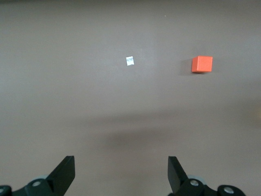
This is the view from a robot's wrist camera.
How far are you from the small white scrap at column 130, row 60? Measure from the fingertips. A rough figure will do. Tell me briefly.
Something like 445 millimeters.
